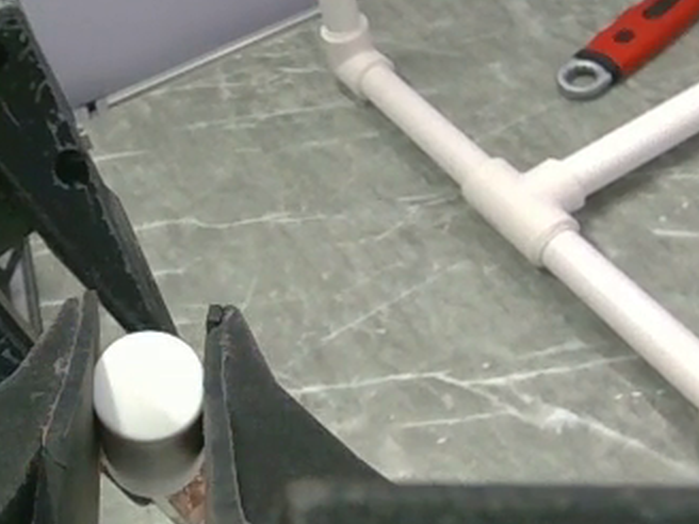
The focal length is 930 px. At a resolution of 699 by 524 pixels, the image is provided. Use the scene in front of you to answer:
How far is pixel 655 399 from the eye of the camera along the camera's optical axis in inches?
19.54

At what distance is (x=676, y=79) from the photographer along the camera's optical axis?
0.627 metres

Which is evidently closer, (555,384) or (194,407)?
(194,407)

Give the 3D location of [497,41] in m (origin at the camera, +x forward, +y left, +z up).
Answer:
(0.686, -0.104, 0.160)

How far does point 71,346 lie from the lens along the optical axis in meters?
0.117

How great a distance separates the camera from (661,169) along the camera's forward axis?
0.585 metres

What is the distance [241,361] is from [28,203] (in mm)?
96

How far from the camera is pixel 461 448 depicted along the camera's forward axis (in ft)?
1.633

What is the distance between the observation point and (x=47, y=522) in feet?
0.253

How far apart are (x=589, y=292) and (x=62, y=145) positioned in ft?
1.240

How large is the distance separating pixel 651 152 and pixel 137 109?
380mm

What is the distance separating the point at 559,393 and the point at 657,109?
0.189 metres

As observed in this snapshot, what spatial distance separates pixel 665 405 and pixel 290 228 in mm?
246

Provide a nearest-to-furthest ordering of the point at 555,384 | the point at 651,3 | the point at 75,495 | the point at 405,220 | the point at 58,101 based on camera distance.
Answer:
the point at 75,495 < the point at 58,101 < the point at 555,384 < the point at 405,220 < the point at 651,3

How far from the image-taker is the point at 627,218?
1.862ft

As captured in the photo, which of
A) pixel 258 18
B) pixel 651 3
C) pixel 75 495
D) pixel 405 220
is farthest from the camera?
pixel 258 18

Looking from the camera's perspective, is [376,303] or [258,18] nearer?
[376,303]

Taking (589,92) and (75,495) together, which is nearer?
(75,495)

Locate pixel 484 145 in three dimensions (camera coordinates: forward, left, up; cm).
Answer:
(62.6, -8.6, 7.7)

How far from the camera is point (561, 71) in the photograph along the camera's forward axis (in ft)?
2.100

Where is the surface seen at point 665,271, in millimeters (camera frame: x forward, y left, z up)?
(541, -169, -4)

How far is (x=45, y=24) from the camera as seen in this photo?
721mm

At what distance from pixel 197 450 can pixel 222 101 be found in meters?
0.610
